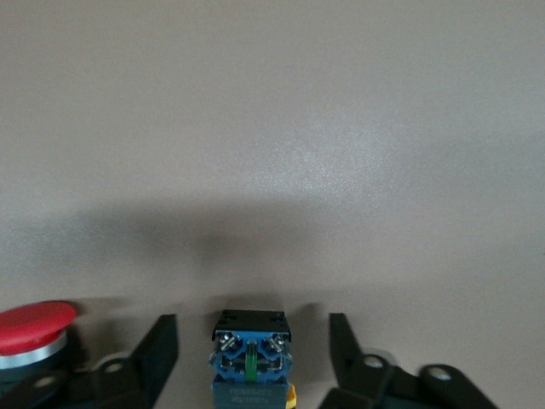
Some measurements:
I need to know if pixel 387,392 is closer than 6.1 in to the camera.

Yes

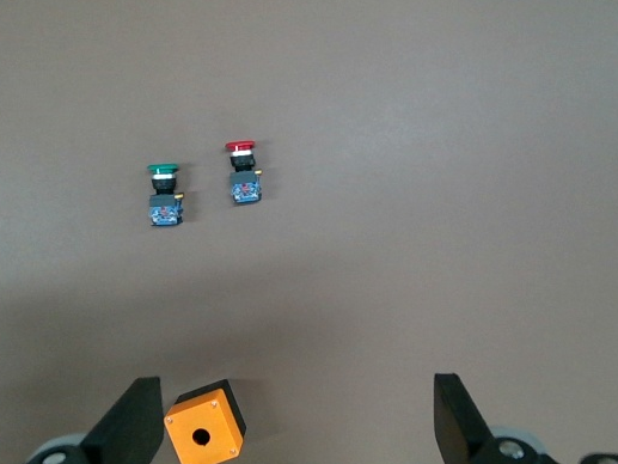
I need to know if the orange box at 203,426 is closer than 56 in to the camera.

Yes

